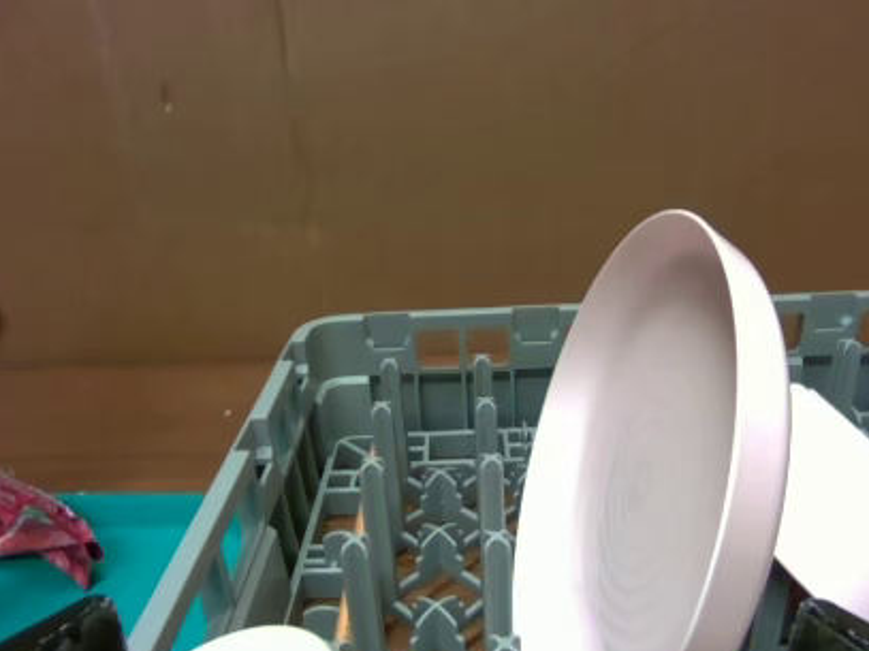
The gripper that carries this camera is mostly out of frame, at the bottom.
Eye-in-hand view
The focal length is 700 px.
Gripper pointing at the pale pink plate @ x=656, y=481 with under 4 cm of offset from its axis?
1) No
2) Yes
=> 1
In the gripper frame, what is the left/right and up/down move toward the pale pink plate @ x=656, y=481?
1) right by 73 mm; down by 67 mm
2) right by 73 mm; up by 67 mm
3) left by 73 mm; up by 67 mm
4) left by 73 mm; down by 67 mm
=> 1
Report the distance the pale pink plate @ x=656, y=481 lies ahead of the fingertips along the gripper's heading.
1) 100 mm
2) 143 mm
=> 2
